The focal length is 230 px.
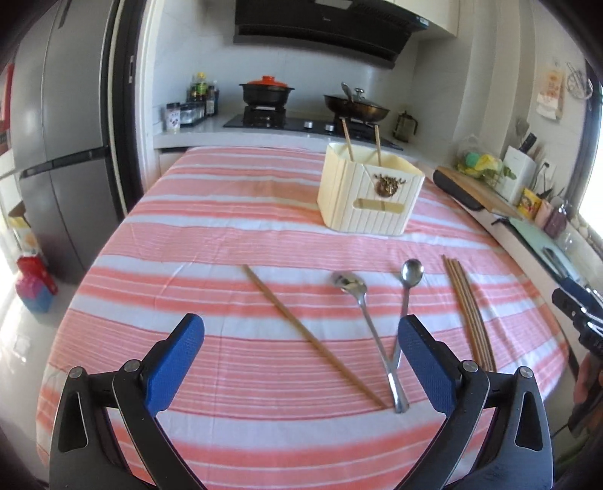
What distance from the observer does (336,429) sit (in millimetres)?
152

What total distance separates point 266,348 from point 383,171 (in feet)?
0.948

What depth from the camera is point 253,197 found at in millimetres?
440

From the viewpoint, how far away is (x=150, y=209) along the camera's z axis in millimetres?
365

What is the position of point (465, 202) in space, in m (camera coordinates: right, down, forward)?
(0.514, -0.147, 0.578)

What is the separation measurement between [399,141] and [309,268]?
3.967ft

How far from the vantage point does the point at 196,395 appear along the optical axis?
6.25 inches

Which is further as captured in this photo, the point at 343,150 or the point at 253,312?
the point at 343,150

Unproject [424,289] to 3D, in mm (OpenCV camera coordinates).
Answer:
(185, 59, 305)

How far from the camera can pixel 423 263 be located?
1.165ft

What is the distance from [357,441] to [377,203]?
33.1 centimetres

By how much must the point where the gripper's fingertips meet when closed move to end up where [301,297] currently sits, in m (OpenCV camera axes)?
(0.002, 0.022, 0.137)

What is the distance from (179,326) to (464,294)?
1.255 ft

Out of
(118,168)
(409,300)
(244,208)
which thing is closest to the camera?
(409,300)

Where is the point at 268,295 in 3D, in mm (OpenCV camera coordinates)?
(-35, 53, 261)

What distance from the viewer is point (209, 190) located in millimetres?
441

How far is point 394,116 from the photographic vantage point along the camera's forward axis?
1.194 m

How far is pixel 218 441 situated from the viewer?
130 mm

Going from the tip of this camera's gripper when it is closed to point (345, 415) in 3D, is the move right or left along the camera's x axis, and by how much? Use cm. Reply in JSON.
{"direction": "right", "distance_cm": 4.0}

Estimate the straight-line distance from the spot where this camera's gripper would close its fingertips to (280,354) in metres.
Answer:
0.103

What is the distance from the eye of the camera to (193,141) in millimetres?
681

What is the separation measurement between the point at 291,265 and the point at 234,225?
0.120m

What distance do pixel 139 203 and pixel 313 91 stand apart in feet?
3.713

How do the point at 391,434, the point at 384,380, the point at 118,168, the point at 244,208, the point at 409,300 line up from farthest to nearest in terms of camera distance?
the point at 118,168 → the point at 244,208 → the point at 409,300 → the point at 384,380 → the point at 391,434

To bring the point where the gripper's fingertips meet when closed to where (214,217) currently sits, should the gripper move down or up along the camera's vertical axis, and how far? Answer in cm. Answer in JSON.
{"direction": "up", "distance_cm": 8.9}

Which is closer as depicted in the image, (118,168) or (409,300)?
(409,300)
